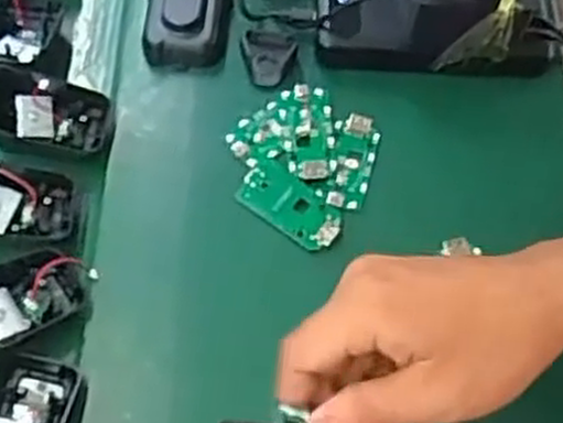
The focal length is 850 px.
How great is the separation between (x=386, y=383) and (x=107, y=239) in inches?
8.13

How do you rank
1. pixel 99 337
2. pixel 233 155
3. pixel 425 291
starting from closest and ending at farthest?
pixel 425 291 → pixel 99 337 → pixel 233 155

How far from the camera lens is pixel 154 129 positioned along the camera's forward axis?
0.519 meters

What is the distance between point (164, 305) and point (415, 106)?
0.205 metres

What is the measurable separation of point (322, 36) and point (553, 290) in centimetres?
25.4

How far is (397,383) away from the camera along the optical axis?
0.345 m

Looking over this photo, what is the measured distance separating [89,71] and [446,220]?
0.246 metres

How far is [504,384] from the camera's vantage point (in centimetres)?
34.0

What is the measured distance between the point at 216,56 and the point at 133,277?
15.2 cm

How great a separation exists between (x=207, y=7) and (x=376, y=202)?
0.539 ft

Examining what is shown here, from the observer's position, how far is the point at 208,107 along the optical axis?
52.8cm

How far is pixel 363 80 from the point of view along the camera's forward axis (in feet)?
1.796

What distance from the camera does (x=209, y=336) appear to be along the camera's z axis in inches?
18.85

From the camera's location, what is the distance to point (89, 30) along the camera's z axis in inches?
22.12

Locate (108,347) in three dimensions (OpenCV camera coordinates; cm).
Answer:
(-9.3, 7.2, 46.7)

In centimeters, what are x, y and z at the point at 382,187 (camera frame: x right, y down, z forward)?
(6.2, -1.5, 51.5)

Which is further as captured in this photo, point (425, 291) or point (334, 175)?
point (334, 175)

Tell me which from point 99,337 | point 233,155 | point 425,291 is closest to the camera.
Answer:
point 425,291

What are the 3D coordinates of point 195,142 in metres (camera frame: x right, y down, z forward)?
(-0.052, -0.042, 0.518)

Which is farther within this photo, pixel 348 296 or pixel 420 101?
pixel 420 101

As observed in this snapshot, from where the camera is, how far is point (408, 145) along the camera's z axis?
0.529 m

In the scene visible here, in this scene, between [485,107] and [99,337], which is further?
[485,107]

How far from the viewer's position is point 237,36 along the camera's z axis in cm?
54.2
